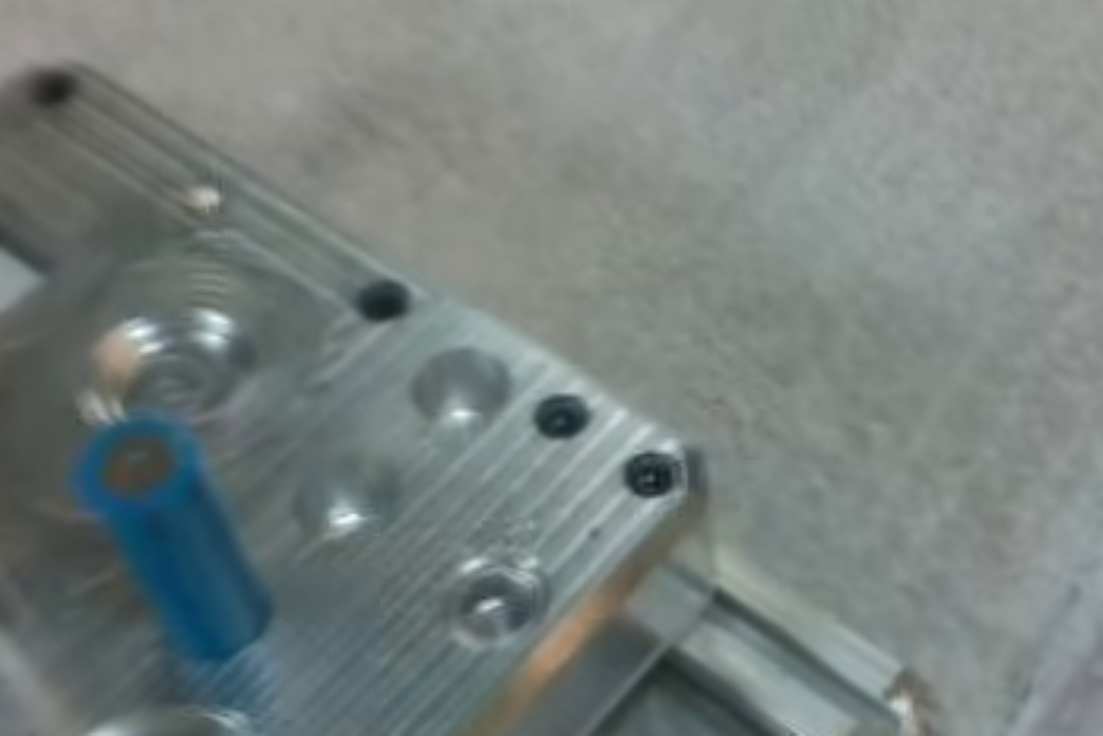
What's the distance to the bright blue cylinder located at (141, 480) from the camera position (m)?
0.302 m
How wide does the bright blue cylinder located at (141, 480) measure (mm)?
16 mm
